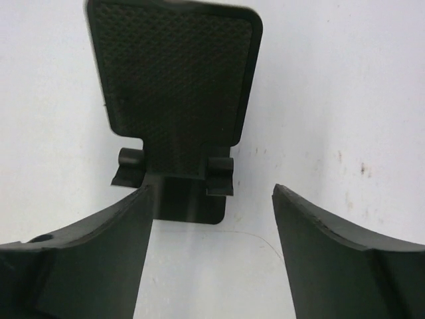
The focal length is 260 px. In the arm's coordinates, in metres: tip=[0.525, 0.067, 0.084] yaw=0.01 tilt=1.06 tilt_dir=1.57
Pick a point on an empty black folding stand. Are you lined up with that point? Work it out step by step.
Empty black folding stand: pixel (174, 87)
Where the gripper would land if lowered straight down: (213, 190)
Gap right in the picture ≈ -0.018 m
Gap up in the picture ≈ 0.042 m
Picture right, in the arm's axes = (cos(yaw), sin(yaw)) = (cos(0.01), sin(0.01)) = (1.000, 0.010)
Picture up, in the arm's axes = (-sin(yaw), cos(yaw)) = (-0.010, 1.000)
Move = gap right · picture right + gap up · picture up = -0.018 · (1.000, 0.010) + 0.042 · (-0.010, 1.000) = (-0.018, 0.042) m
New position = tip + move = (0.525, 0.067) + (-0.018, 0.042) = (0.507, 0.109) m
Length of the move = √((-0.018)² + 0.042²) = 0.046 m
Lined up (within 0.02 m)? 0.046 ≥ 0.02, so no
